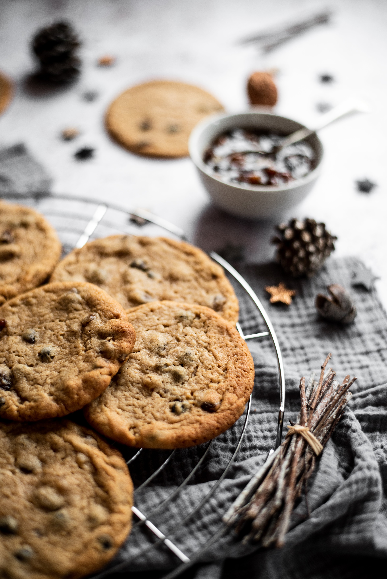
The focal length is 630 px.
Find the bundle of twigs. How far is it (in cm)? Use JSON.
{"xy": [291, 461], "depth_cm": 31.2}
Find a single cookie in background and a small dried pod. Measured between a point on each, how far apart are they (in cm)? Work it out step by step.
Single cookie in background: pixel (150, 273), depth ~ 37.1 cm
Small dried pod: pixel (336, 305), depth ~ 37.8 cm
Difference across the image ~ 11.4 cm
Depth difference = 37.8 - 37.1 = 0.7 cm
Total distance = sqrt(difference across the image**2 + depth difference**2) = sqrt(11.4**2 + 0.7**2) = 11.4 cm
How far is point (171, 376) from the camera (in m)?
0.324
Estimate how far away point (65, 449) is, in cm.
30.4
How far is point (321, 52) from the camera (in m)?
0.591
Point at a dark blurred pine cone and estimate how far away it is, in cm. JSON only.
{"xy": [303, 246], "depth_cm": 39.9}
